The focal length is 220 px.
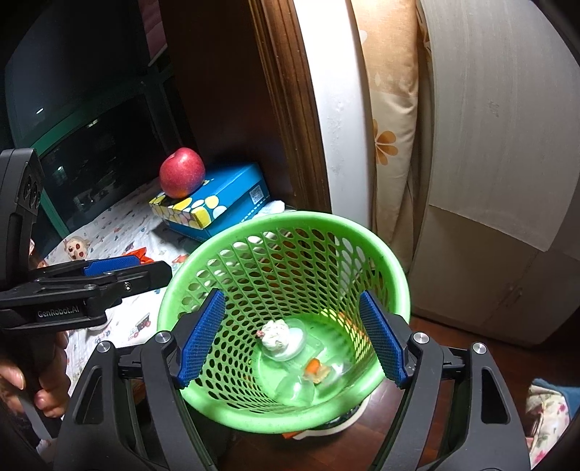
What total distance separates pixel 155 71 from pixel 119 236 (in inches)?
27.13

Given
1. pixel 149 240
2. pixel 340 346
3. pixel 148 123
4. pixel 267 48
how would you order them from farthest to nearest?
pixel 148 123 > pixel 149 240 > pixel 340 346 > pixel 267 48

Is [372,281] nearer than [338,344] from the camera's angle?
Yes

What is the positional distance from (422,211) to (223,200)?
2.320 feet

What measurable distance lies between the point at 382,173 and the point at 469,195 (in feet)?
0.86

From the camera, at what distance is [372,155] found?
60.1 cm

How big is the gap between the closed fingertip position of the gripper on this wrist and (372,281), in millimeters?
154

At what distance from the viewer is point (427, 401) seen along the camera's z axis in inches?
1.61

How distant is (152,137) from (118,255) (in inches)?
22.90

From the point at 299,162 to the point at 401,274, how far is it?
246 mm

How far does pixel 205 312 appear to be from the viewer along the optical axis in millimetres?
91

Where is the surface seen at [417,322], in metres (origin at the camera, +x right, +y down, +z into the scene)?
(0.498, 0.351, 0.736)

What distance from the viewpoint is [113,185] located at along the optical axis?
688 mm

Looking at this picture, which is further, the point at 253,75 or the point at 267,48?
the point at 253,75

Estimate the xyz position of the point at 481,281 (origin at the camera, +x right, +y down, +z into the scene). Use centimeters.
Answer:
(53.4, 13.5, 45.0)

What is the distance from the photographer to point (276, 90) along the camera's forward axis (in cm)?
28.0

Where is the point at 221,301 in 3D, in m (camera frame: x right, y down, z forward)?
(-0.037, 0.035, 0.110)

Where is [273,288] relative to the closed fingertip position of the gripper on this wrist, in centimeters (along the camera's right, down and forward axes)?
(-3.4, 5.7, 24.8)

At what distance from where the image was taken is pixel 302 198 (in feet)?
1.34

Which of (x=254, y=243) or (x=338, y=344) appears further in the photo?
(x=338, y=344)

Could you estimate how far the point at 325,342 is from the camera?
393 millimetres

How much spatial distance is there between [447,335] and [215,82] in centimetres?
105.9

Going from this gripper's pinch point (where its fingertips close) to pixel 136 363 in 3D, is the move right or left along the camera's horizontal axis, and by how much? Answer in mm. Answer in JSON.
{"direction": "left", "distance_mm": 58}

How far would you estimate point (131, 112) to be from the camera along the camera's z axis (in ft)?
2.10

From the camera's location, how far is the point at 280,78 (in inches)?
10.55

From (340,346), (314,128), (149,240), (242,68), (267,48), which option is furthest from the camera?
(149,240)

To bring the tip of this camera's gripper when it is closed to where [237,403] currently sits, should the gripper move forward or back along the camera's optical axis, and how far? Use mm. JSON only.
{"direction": "forward", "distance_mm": 44}
